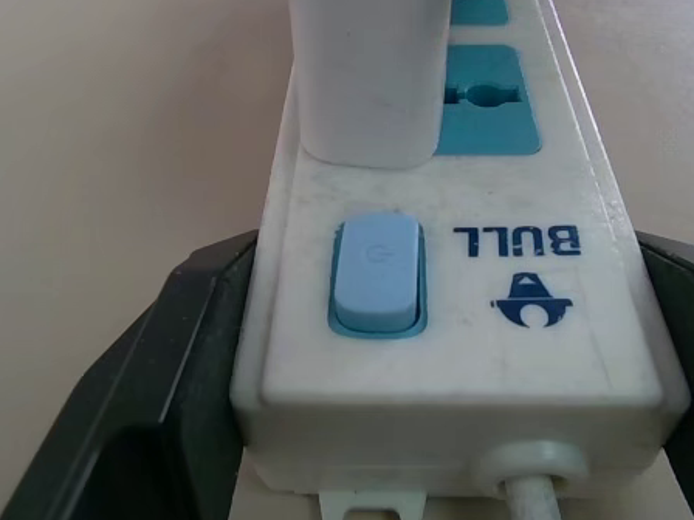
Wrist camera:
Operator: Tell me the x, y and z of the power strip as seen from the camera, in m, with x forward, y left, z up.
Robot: 0.076, -0.019, -0.021
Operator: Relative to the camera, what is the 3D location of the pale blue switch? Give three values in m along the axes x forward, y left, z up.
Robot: 0.080, 0.001, -0.011
